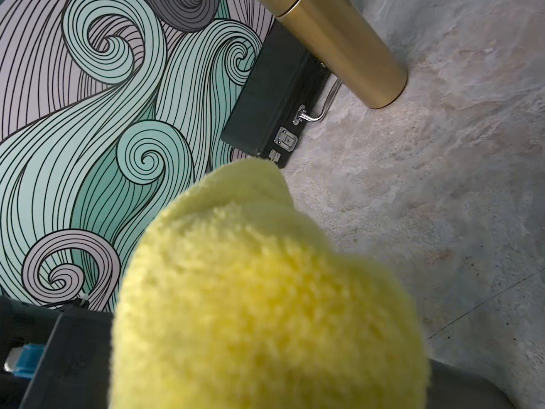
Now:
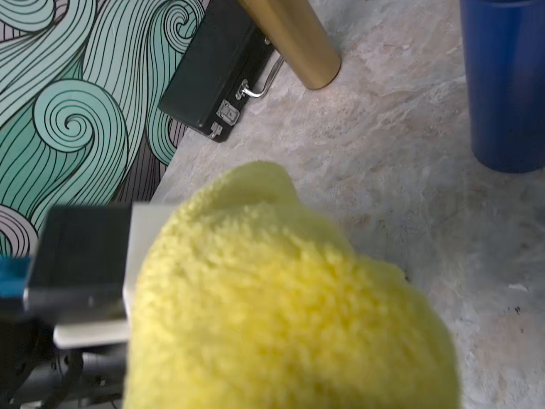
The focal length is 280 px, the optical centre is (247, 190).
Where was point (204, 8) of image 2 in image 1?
[262, 41]
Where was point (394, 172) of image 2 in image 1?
[483, 198]
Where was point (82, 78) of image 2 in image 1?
[155, 118]
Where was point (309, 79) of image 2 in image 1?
[371, 98]
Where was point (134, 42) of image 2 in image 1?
[198, 81]
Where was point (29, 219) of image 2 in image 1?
[112, 244]
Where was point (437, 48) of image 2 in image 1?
[532, 46]
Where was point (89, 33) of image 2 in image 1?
[160, 78]
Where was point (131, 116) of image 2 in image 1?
[197, 148]
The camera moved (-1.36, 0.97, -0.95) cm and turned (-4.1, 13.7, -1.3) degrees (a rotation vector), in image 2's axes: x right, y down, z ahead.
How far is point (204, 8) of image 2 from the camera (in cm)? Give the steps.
In image 1: (262, 41)
Lens distortion: small, but non-square pixels can throw off triangulation
Depth by eye ≈ 64.1 cm
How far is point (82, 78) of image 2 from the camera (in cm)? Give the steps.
In image 1: (155, 118)
Lens distortion: small, but non-square pixels can throw off triangulation
Depth by eye ≈ 53.6 cm
